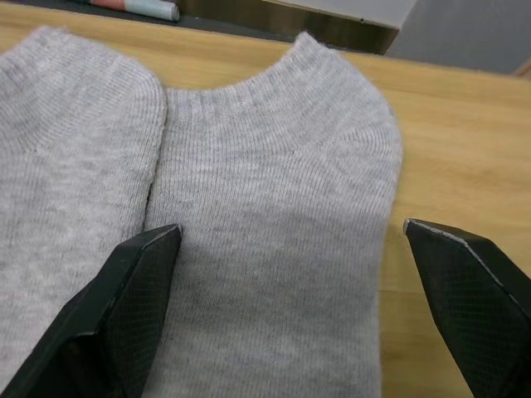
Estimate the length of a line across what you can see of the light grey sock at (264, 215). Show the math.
Actual size ≈ 7.4 cm
Endpoints: (147, 215), (387, 216)
Size in the image = √((387 - 147)² + (216 - 215)²) = 240 px
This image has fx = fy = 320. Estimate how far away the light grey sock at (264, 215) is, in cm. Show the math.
Distance = focal length × actual size / size in the image = 320 × 7.4 / 240 = 9.9 cm
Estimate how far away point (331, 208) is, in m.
0.10
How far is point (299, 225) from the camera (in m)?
0.10
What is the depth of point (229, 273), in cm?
9.4
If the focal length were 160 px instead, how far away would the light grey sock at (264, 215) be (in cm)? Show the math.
Distance = focal length × actual size / size in the image = 160 × 7.4 / 240 = 4.9 cm
